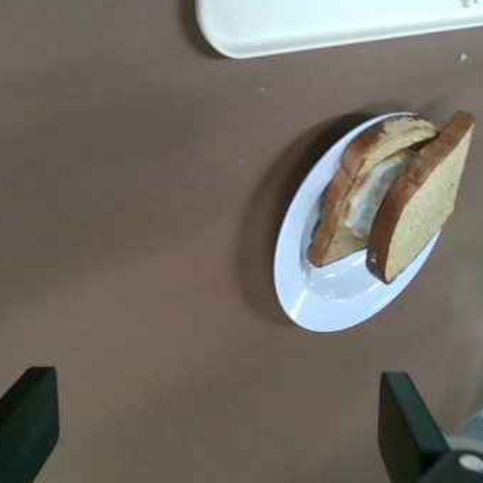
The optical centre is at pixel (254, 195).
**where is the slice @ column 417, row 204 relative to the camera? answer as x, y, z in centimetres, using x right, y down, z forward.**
[12.8, 0.7, 43.2]

